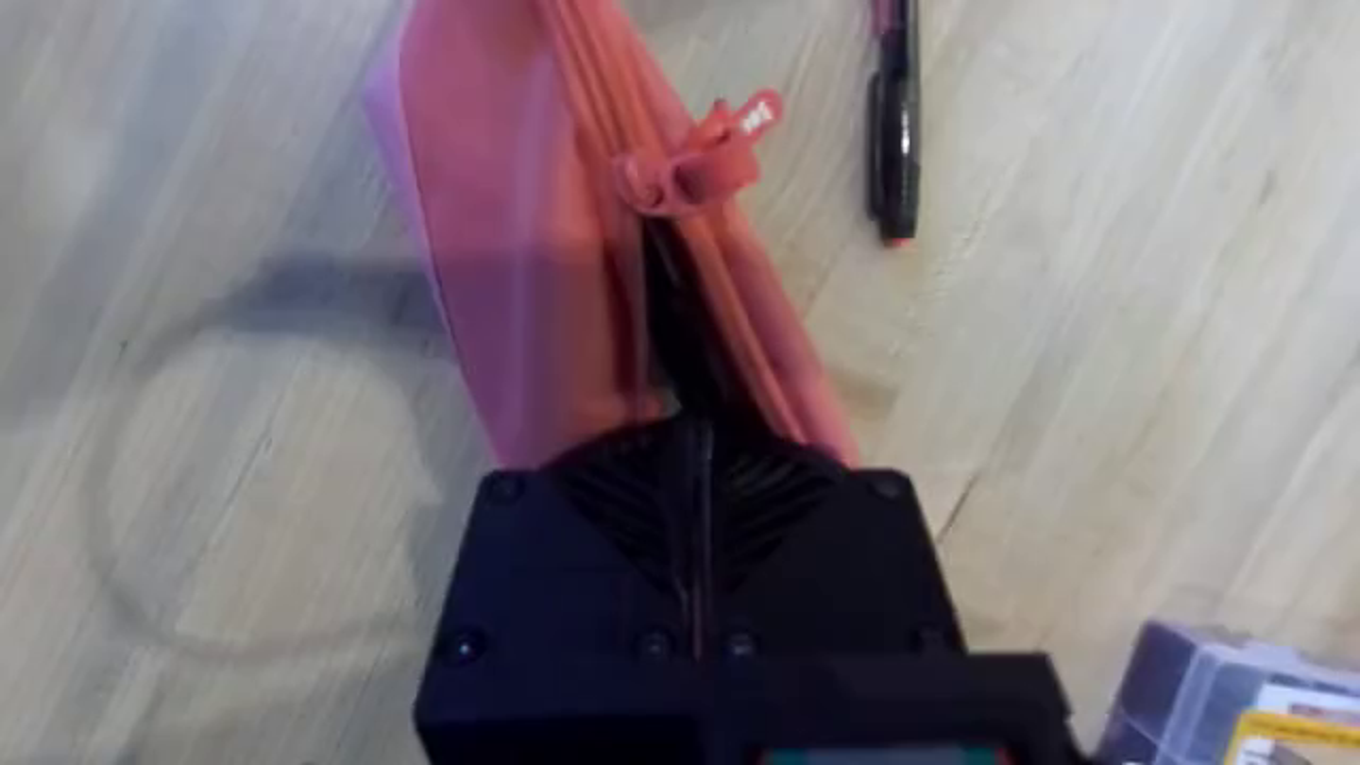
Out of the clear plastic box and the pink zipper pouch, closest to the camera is the pink zipper pouch.
